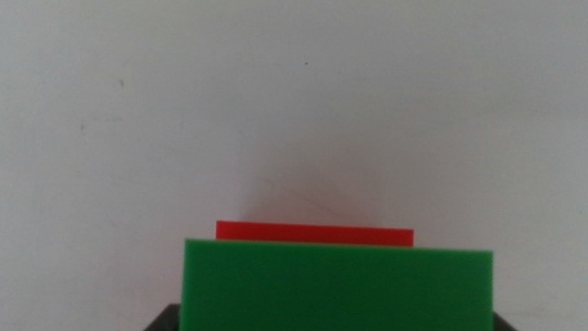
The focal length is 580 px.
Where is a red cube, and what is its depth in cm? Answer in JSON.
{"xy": [315, 233], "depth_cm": 19.3}
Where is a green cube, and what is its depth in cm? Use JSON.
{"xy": [333, 329], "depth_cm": 10.4}
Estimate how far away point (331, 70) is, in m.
0.201
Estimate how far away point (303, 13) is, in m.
0.202
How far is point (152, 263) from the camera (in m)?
0.197
